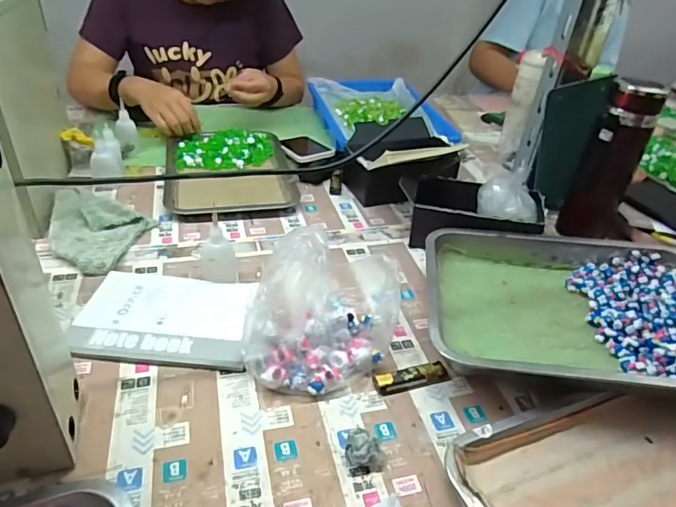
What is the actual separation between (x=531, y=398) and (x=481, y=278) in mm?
187

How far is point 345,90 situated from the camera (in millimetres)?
1155

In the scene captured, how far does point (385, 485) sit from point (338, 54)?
2.304 m

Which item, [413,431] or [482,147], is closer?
[413,431]

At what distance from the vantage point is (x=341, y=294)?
1.886 feet

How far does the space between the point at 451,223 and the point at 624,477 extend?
1.175 ft

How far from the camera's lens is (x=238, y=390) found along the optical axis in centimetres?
48.8

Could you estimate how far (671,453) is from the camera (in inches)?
18.21

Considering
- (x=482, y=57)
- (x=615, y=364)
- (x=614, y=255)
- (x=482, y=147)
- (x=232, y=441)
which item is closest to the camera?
(x=232, y=441)

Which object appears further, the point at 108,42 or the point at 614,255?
the point at 108,42

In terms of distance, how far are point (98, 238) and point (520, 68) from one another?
0.747 meters

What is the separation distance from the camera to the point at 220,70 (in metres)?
1.072

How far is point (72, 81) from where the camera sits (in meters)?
0.995

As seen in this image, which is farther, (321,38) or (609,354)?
(321,38)

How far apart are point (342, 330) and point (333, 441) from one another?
128 millimetres

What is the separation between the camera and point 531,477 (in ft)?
1.432

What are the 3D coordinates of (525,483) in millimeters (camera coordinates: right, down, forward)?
(164, 201, 428)

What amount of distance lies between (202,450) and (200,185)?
1.479ft

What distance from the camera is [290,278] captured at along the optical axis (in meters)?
0.519

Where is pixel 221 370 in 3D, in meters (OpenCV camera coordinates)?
(-0.120, 0.121, 0.508)

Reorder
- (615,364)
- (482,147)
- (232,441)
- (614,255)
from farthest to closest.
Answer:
(482,147) > (614,255) > (615,364) > (232,441)

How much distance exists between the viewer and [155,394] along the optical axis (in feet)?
1.570

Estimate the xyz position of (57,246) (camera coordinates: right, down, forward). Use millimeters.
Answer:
(-363, -9, 639)
